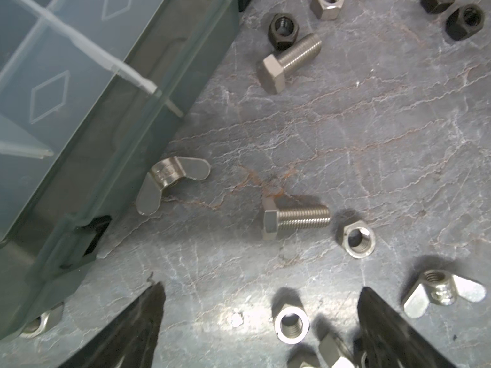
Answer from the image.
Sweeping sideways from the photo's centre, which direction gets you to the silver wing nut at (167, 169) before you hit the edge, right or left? left
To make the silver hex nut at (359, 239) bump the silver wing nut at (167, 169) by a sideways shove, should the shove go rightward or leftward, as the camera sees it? leftward
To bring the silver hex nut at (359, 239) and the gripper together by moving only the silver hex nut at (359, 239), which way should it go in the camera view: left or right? left
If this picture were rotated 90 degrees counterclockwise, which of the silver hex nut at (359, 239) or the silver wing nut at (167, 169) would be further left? the silver wing nut
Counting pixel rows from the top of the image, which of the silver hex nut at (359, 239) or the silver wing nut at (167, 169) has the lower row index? the silver wing nut
